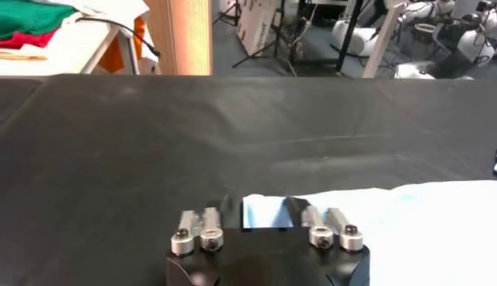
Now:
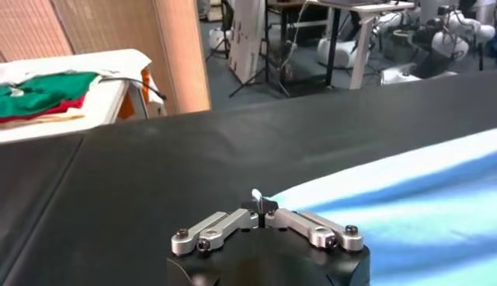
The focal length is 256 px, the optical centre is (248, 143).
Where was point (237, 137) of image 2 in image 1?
[238, 116]
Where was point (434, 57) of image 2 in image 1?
[456, 58]
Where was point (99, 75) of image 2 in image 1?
[79, 12]
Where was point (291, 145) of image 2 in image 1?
[307, 138]
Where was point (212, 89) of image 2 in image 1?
[215, 56]
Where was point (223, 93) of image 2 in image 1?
[226, 62]
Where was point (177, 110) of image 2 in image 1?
[174, 72]
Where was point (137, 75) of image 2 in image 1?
[127, 22]
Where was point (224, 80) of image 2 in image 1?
[230, 48]
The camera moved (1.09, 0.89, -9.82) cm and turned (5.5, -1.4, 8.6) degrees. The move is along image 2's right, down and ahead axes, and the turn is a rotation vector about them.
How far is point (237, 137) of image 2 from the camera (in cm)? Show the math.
In image 1: (238, 116)
Lens distortion: small
Corrected for the turn = (238, 116) rotated by (-5.5, 1.4, -8.6) degrees = (242, 142)
Disparity in x = 242 - 237 = 5 px, too small to triangulate
Depth: about 43.1 cm
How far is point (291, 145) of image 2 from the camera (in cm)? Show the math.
In image 1: (307, 138)
Lens distortion: small
Corrected for the turn = (307, 138) rotated by (-5.5, 1.4, -8.6) degrees = (314, 153)
Disparity in x = 314 - 291 = 23 px
Pixels from centre = 314 - 248 = 66 px
Depth = (focal length * move right - pixels from centre * move ahead) / disparity = (256 * 1.09 - 66 * (-9.82)) / 23 = (279.04 - (-648.12)) / 23 = 927.16 / 23 = 40.3 cm
